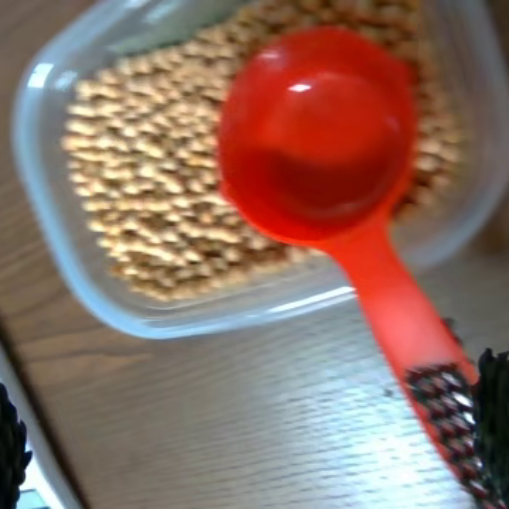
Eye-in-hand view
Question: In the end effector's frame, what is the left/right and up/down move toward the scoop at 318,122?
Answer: right 0.028 metres, up 0.047 metres

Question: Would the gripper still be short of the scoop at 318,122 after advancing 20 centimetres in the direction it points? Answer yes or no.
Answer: no

